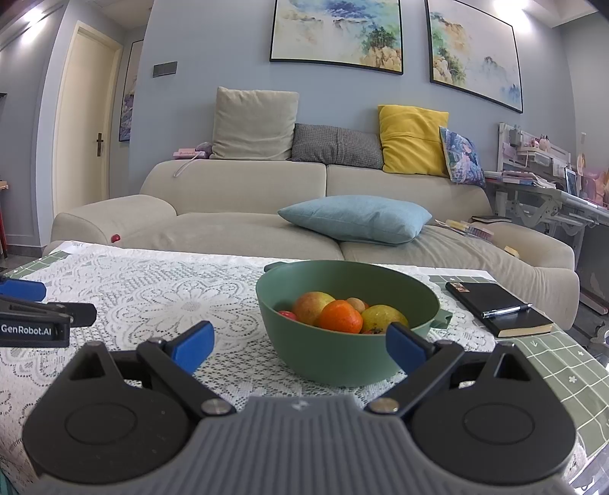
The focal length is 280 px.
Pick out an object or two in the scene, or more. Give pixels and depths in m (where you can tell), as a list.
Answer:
- red-yellow apple (310,305): 0.322 m
- pen (507,311): 0.390 m
- yellow-green fruit (383,317)
- green bowl (343,362): 0.227 m

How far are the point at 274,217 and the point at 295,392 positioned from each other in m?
0.93

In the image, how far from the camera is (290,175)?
138.9cm

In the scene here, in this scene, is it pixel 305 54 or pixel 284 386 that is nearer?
pixel 284 386

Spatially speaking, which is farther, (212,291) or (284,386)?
(212,291)

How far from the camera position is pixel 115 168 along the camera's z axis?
8.202 ft

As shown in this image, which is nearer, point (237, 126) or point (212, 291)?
point (212, 291)

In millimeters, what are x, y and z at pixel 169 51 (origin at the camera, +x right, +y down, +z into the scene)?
(-850, -1319, 1344)

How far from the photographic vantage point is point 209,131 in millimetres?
1492

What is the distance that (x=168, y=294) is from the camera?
0.44 m

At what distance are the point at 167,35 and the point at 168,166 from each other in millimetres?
979

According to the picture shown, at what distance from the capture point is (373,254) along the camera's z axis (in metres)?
0.78

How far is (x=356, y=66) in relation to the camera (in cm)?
139.0

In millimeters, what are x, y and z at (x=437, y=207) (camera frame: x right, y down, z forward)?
(732, -263, 1391)

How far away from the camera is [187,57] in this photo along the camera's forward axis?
1363 millimetres

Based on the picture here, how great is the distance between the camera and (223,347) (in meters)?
0.32

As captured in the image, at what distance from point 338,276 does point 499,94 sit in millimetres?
1990
